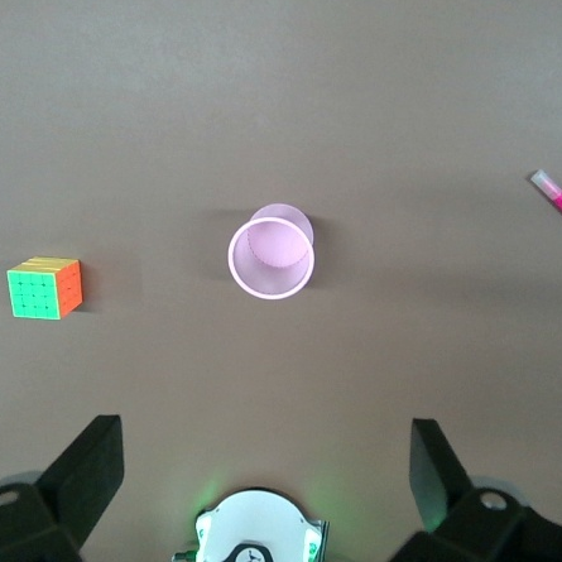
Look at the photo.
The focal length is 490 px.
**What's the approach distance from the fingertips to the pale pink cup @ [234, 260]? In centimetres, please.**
Still 35.6 centimeters.

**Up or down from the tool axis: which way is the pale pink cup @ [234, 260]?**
You'd move up.

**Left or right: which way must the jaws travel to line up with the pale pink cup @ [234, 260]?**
That's left.

